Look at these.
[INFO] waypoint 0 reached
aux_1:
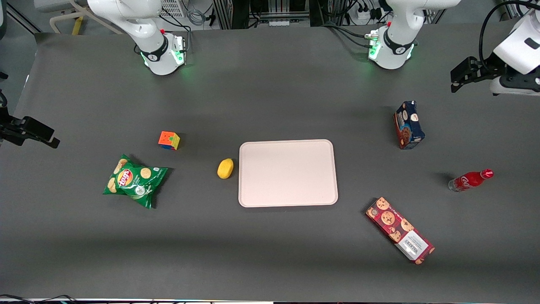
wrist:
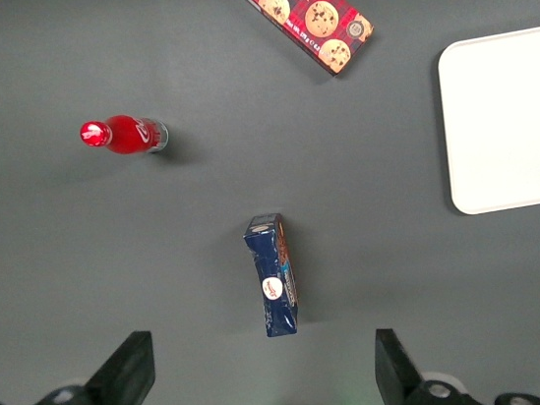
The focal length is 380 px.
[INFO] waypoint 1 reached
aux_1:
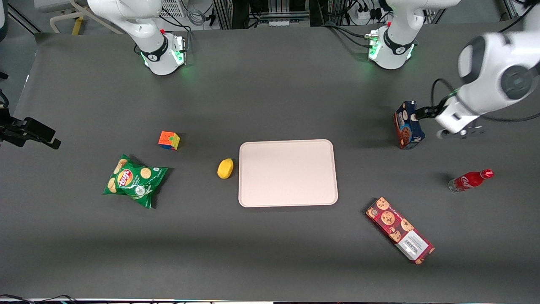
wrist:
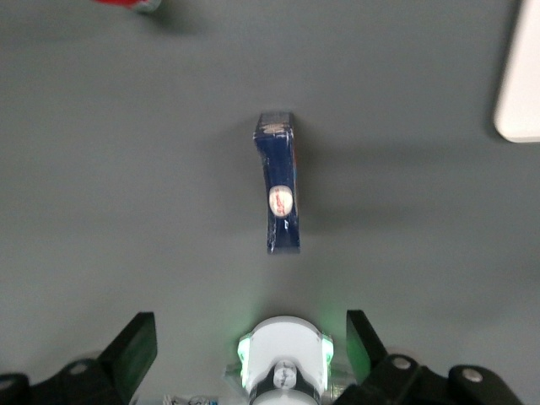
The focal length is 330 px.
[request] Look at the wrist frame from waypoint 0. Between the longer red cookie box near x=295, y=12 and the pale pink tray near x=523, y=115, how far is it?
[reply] Approximately 13.6 in.
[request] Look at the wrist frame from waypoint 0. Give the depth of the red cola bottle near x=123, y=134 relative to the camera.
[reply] Approximately 16.8 in.
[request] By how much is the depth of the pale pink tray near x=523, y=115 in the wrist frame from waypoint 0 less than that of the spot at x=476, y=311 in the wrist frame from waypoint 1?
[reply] 3.3 in.
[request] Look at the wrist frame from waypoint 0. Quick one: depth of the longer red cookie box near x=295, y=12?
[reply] Approximately 19.5 in.
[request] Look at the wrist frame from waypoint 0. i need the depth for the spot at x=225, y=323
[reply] Approximately 24.7 in.
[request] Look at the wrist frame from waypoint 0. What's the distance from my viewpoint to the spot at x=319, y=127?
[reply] Approximately 21.9 in.
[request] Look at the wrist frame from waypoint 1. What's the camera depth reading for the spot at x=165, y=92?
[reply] Approximately 17.4 in.
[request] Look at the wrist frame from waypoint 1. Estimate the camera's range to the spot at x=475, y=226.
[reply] Approximately 20.6 in.
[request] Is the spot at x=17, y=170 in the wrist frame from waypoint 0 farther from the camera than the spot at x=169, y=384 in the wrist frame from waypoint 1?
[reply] No.
